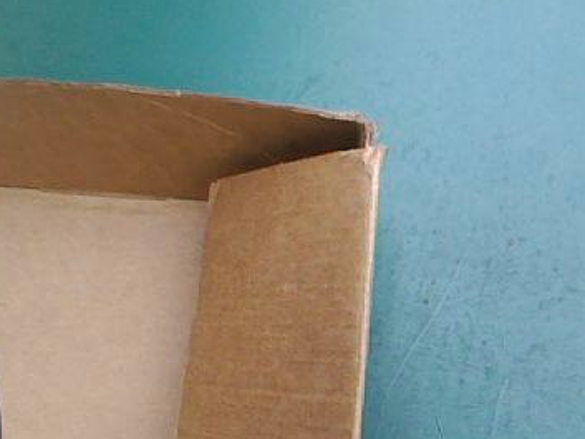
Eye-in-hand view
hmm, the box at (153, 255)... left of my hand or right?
I'd say left.
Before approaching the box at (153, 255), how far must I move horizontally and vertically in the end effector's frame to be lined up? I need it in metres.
You'd move 0.07 m to the left and 0.09 m down.
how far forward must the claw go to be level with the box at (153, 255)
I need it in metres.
0.25 m or so.
